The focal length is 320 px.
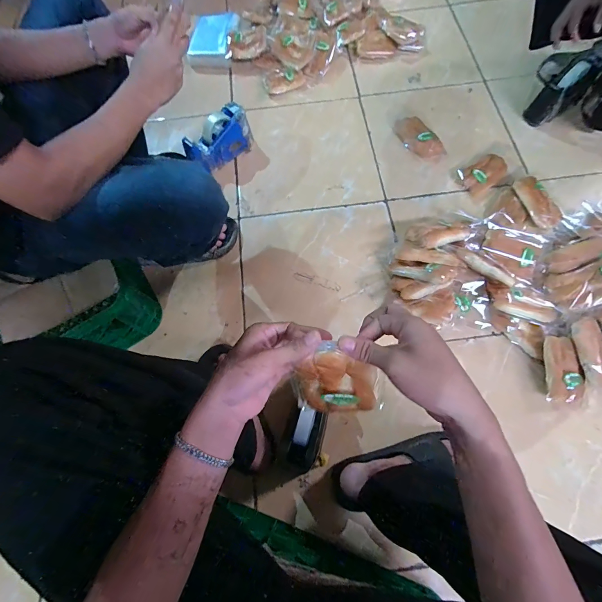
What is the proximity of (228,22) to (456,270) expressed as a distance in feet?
3.593

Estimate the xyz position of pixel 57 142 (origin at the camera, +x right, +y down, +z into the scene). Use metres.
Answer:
(-0.335, -0.218, 0.441)

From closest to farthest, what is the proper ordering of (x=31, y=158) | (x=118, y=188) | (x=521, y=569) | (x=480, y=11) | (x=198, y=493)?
(x=521, y=569) → (x=198, y=493) → (x=31, y=158) → (x=118, y=188) → (x=480, y=11)

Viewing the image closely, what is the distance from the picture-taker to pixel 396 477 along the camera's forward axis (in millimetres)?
539

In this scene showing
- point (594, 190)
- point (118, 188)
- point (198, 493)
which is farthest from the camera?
point (594, 190)

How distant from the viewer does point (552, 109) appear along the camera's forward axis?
911 millimetres

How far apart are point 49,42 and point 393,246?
804 mm

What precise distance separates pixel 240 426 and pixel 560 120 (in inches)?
48.14

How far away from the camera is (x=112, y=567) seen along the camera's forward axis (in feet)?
0.945

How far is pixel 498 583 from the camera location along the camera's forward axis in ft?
0.867

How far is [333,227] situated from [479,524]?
27.29 inches

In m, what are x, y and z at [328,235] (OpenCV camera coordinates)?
(0.072, -0.173, 0.839)

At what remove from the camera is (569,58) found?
949mm

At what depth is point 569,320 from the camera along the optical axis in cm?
68.8

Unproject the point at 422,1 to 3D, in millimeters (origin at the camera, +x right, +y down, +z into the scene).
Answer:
(450, -1114, 1192)

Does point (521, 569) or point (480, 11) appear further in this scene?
point (480, 11)

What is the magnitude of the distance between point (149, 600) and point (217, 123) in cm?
94.3

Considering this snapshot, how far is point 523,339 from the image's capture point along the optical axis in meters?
0.712

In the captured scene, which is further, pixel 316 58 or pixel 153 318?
pixel 316 58

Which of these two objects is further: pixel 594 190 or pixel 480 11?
pixel 480 11

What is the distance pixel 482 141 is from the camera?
935mm

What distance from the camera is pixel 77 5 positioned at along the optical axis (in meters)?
0.642

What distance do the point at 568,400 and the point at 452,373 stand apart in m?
0.569
